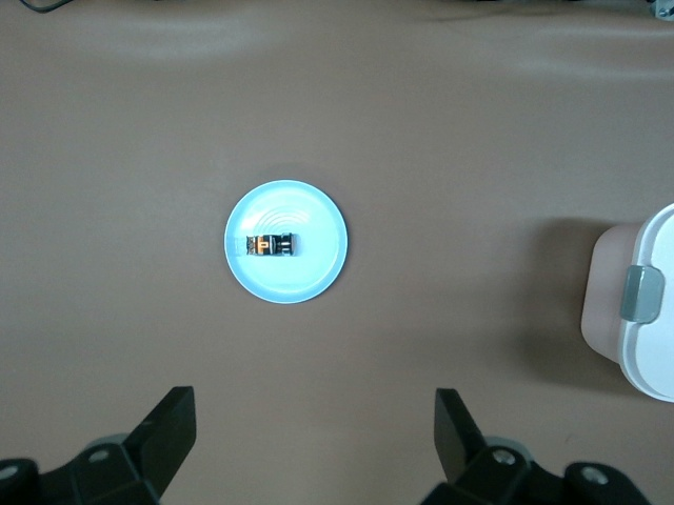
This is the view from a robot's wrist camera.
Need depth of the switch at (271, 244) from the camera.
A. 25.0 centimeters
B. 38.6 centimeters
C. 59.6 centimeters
C
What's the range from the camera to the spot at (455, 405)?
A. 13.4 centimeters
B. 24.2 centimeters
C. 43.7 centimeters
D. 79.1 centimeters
A
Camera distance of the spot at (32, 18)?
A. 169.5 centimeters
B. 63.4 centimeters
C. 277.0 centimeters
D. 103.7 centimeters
B
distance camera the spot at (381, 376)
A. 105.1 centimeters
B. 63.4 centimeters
B
